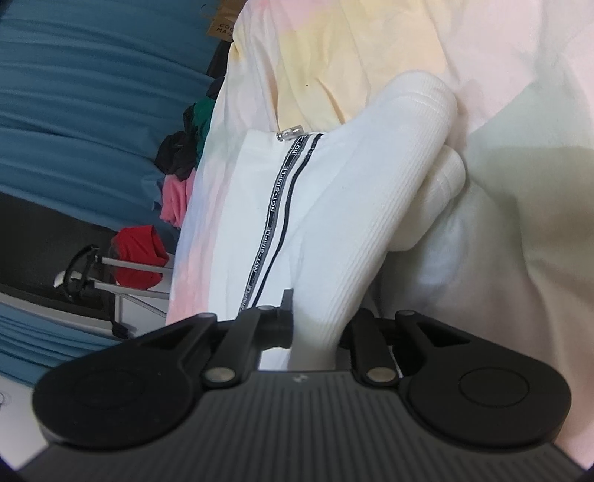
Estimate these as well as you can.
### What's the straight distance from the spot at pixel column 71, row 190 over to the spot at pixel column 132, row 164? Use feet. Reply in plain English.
~1.4 ft

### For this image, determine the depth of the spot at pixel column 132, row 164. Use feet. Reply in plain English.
About 4.4 ft.

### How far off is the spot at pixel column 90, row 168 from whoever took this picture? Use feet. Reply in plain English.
3.9 ft, roughly.

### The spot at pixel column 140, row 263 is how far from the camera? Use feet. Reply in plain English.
Depth: 4.0 ft.

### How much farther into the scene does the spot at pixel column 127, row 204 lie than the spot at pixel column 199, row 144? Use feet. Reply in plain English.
The spot at pixel column 127, row 204 sits 0.8 ft further back.

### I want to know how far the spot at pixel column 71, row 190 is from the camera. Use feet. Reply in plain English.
Maybe 3.8 ft.

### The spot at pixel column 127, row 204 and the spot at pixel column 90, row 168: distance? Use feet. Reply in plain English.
Estimated: 1.1 ft.

